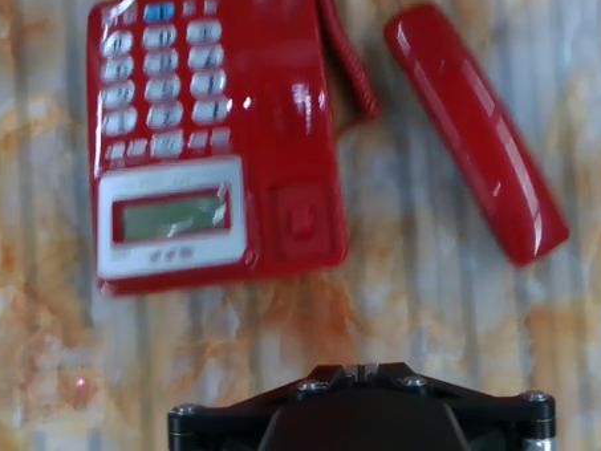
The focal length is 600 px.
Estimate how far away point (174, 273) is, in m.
0.375
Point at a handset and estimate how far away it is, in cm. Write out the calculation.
Location: (476, 128)
Edges: (409, 9), (546, 253)
Apparent span = √((546 - 409)² + (253 - 9)²) = 280 px
True span ≈ 19.4 cm
Distance = focal length · true span / apparent span = 600 · 19.4 / 280 = 41.6 cm
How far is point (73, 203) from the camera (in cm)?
44.0
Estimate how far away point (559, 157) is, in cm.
44.1
